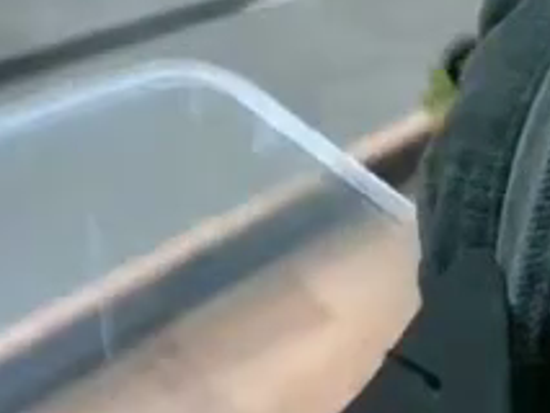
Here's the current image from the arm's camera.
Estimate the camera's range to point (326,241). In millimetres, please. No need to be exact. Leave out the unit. 516
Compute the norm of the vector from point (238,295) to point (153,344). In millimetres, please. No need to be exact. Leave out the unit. 54
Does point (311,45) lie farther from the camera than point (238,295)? Yes.
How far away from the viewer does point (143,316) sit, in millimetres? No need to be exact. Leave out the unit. 452
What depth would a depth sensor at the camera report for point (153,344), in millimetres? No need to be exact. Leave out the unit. 447
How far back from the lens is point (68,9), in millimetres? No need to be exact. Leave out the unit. 2219
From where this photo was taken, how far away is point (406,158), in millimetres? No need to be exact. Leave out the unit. 574
